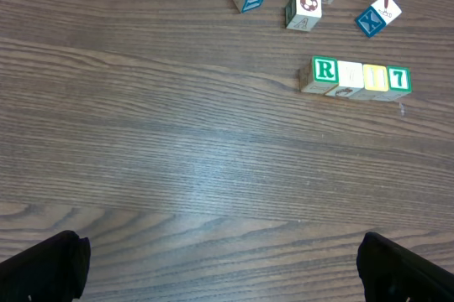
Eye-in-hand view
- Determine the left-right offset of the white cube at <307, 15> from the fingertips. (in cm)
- It comes to 10.4 centimeters to the right.
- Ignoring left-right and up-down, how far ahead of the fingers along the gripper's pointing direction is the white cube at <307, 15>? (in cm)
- 26.8 centimeters ahead.
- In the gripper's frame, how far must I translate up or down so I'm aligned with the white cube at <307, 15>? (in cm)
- Shift 7.6 centimeters up.
